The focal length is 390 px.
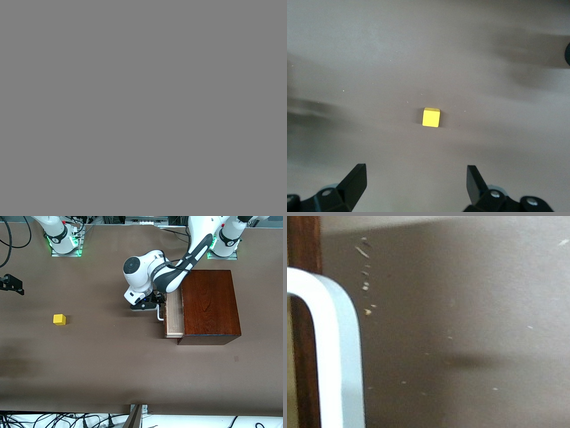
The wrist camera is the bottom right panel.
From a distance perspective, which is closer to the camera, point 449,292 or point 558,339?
point 558,339

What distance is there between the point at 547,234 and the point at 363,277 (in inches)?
5.16

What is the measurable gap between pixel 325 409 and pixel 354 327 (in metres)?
0.03

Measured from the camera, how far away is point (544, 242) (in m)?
0.24

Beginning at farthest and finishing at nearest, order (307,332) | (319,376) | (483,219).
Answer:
(483,219) → (307,332) → (319,376)

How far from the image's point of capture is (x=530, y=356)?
242 mm

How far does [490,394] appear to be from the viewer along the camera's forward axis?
0.827ft

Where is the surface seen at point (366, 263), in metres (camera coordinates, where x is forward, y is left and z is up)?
(0.292, 0.042, 0.040)

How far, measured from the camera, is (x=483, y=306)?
255 mm

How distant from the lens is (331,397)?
4.72 inches

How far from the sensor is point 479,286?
0.26 metres

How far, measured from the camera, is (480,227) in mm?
258

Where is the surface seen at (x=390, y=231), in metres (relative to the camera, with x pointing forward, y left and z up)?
(0.285, 0.024, 0.061)

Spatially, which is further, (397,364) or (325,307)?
(397,364)

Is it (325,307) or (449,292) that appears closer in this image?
(325,307)

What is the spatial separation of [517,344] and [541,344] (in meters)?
0.02

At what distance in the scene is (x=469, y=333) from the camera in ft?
0.85

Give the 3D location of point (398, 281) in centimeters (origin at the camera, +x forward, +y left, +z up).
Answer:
(28.2, 1.9, 2.7)

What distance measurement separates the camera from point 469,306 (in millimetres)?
259

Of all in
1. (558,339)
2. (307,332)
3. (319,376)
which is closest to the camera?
(319,376)

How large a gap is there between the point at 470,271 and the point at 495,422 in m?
0.10

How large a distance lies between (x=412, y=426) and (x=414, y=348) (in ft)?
0.18

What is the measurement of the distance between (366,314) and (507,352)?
0.11 metres
